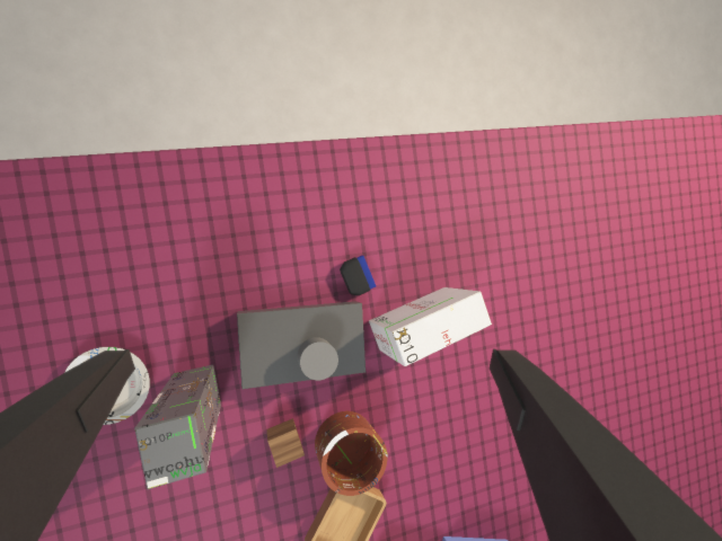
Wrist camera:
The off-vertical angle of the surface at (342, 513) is 90°.
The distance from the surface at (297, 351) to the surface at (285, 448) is 7.8cm.
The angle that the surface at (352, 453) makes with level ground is 0°.
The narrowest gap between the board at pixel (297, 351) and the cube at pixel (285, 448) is 3.7cm.
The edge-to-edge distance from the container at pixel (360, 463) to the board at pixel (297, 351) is 3.8cm.
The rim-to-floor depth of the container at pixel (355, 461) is 3.4cm.
